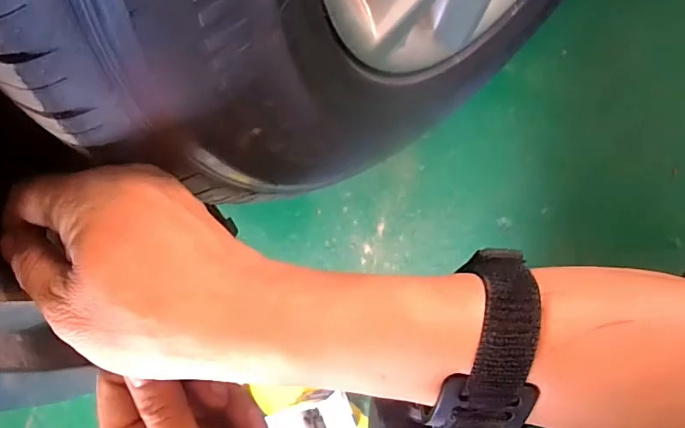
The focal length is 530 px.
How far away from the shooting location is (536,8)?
19.06 inches

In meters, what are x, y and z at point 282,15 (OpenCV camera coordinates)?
(-0.021, -0.072, 0.181)

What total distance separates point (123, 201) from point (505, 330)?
0.139 m

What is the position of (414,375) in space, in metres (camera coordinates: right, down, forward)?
(0.025, 0.054, 0.171)

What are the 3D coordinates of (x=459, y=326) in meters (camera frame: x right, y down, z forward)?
(0.039, 0.037, 0.167)

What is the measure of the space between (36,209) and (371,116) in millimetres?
218

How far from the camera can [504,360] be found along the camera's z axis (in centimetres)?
16.4

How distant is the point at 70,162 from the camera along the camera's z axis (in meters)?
0.199

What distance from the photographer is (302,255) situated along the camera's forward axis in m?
0.725

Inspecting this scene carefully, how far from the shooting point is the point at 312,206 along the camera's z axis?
0.696 metres

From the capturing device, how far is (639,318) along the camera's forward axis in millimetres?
164

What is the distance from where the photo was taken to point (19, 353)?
0.178 metres

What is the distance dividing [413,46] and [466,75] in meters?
0.113

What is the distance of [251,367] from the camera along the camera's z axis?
163 millimetres

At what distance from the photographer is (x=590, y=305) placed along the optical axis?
170 millimetres

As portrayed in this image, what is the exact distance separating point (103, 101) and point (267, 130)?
3.29 inches
